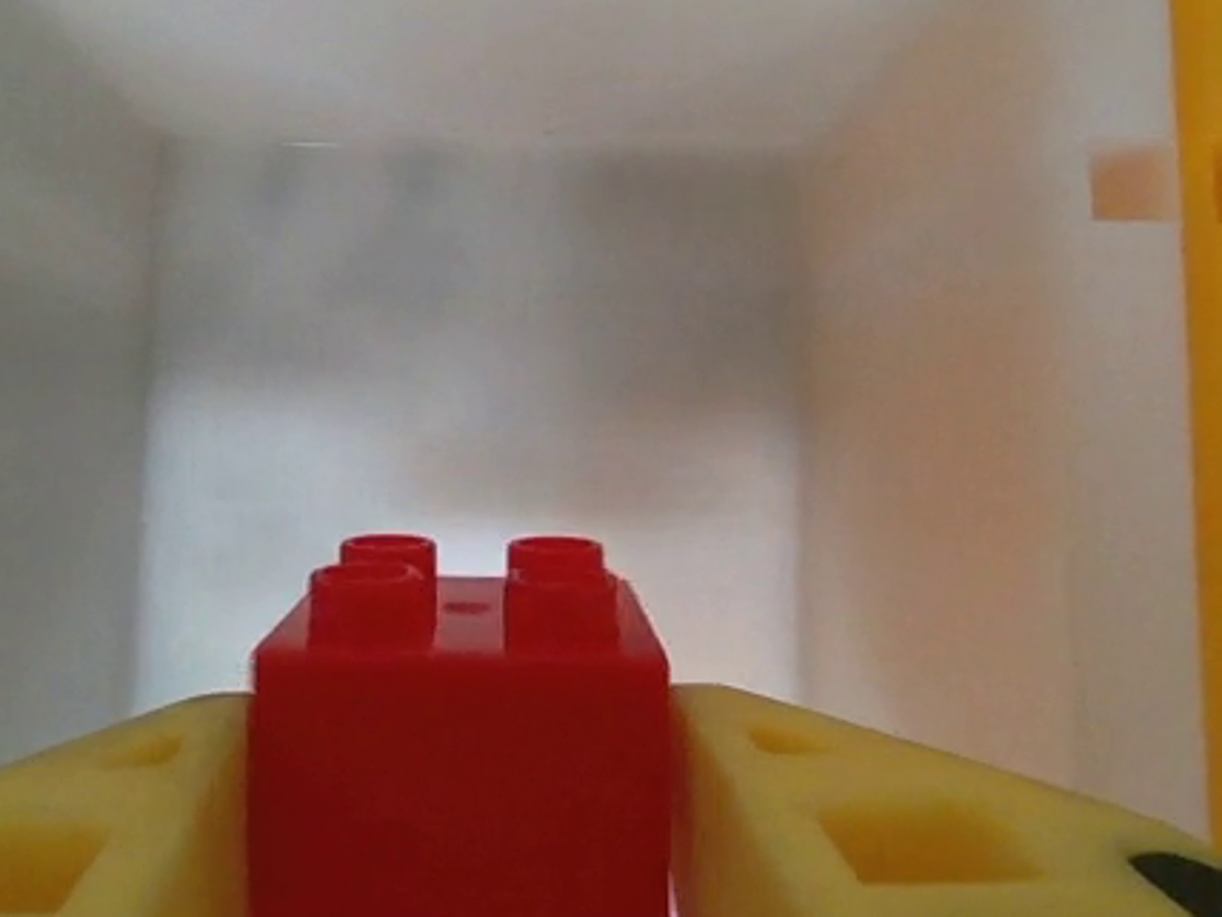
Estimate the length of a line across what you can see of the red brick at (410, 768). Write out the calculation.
True size ≈ 3.2 cm
Edge pixels: (249, 768), (678, 768)
Size in pixels = 678 − 249 = 429 px
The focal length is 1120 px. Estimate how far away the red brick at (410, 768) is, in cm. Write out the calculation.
Distance = focal length × true size / size in pixels = 1120 × 3.2 / 429 = 8.4 cm
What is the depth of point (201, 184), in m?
0.170
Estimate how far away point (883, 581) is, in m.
0.132
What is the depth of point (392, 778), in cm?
8.3
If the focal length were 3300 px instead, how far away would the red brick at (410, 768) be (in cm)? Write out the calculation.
Distance = focal length × true size / size in pixels = 3300 × 3.2 / 429 = 24.6 cm
